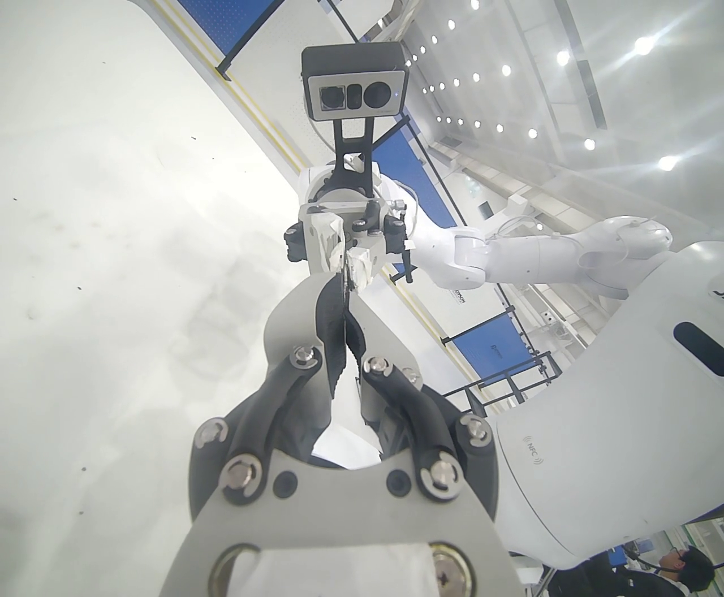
- Say which is more distant from the camera: the spot at pixel (496, 92) or the spot at pixel (83, 448).
A) the spot at pixel (83, 448) B) the spot at pixel (496, 92)
- B
- What's the depth of the spot at pixel (469, 198) in this frame?
A) 6202 mm B) 3098 mm C) 24865 mm D) 12418 mm
- A
- How far is the spot at pixel (146, 92) from me, looking through this camera?
A) 358 mm B) 238 mm
- A
- Along the viewing direction, how far away is the spot at pixel (521, 448)?
A) 372 mm B) 126 mm C) 216 mm
- A
- Nearer to camera: the spot at pixel (309, 51), or the spot at pixel (456, 344)?
A) the spot at pixel (456, 344) B) the spot at pixel (309, 51)
- B
